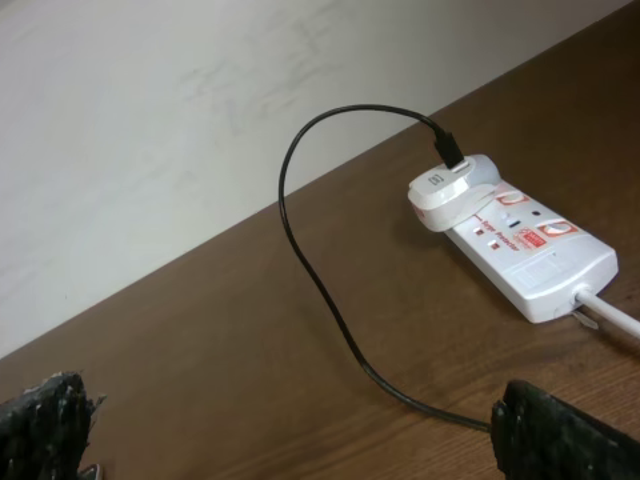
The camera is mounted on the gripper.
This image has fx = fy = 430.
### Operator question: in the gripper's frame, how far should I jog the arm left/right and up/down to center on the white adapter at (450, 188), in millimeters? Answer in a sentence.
The sideways and vertical offset from the gripper's axis to the white adapter at (450, 188) is 123mm right and 38mm down.

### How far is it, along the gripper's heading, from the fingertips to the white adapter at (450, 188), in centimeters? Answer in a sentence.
For the fingertips to be even with the white adapter at (450, 188), the arm must advance 26.5cm.

